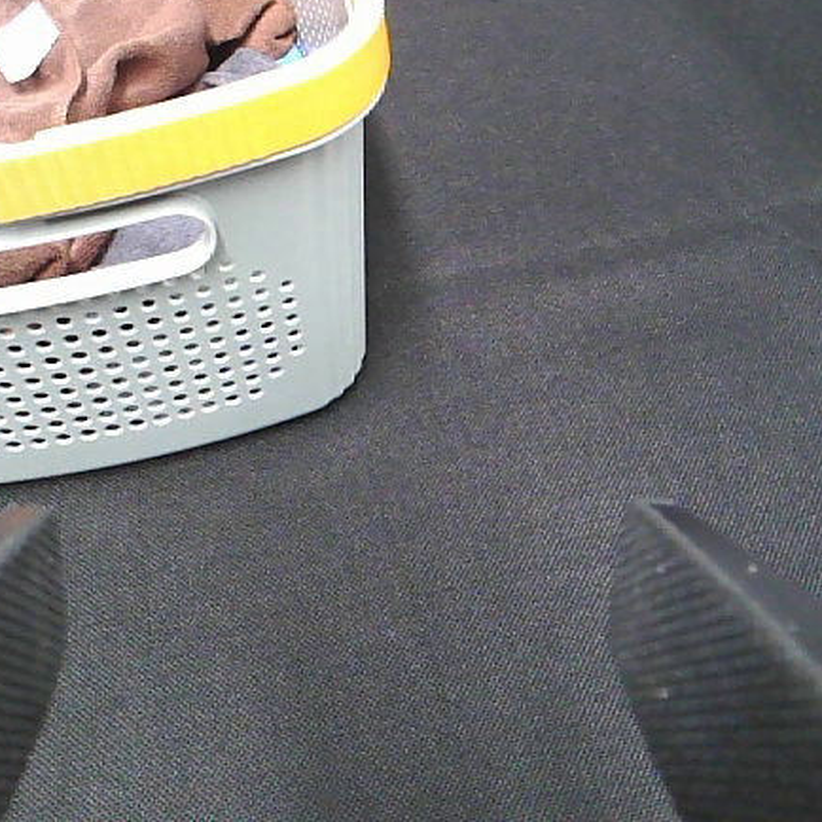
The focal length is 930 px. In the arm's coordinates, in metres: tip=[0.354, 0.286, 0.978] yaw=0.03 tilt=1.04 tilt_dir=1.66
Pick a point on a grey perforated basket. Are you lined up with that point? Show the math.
Grey perforated basket: at (114, 370)
Where the gripper would land, going straight down: below the picture
Gap right in the picture ~ -0.099 m
Gap up in the picture ~ 0.167 m
Picture right, in the arm's axes = (cos(yaw), sin(yaw)) = (cos(0.03), sin(0.03)) = (1.000, 0.030)
Picture up, in the arm's axes = (-sin(yaw), cos(yaw)) = (-0.030, 1.000)
Move = gap right * picture right + gap up * picture up = -0.099 * (1.000, 0.030) + 0.167 * (-0.030, 1.000) = (-0.104, 0.164) m
Target = tip + move = (0.354, 0.286) + (-0.104, 0.164) = (0.250, 0.450) m
Distance to move = sqrt((-0.104)**2 + 0.164**2) = 0.194 m
Lined up (within 0.02 m)? 0.194 >= 0.02, so no
